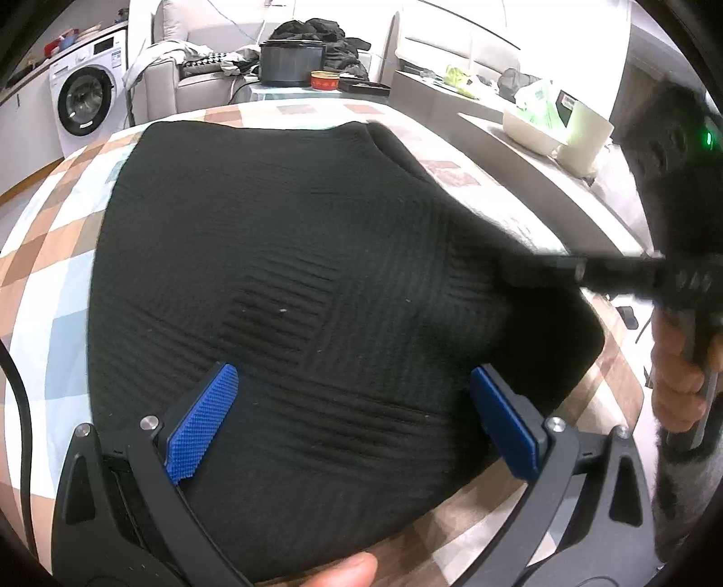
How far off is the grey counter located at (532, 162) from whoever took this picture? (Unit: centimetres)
35.4cm
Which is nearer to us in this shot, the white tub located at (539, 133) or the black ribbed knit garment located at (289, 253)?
the black ribbed knit garment
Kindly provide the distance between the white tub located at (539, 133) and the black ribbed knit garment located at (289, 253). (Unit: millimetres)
482mm
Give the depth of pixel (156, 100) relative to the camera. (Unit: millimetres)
1381mm
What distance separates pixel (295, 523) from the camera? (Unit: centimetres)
8.0cm
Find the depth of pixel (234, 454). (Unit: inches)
3.7in
